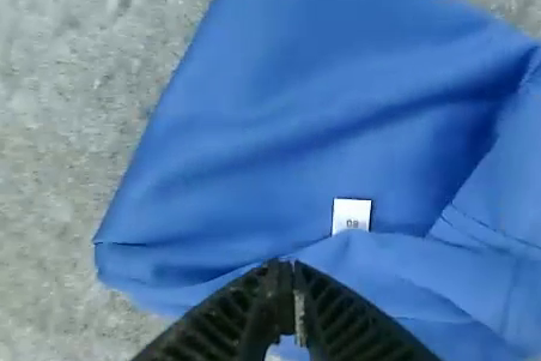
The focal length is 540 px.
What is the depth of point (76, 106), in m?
0.213
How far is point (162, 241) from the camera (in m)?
0.214
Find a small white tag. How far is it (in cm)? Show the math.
Pixel: (352, 216)
Edge pixels: (332, 216), (370, 216)
Apparent size = 370 - 332 = 38 px
Real size ≈ 1.6 cm
Distance from the camera = focal length × real size / apparent size = 540 × 1.6 / 38 = 22.7 cm
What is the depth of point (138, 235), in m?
0.211
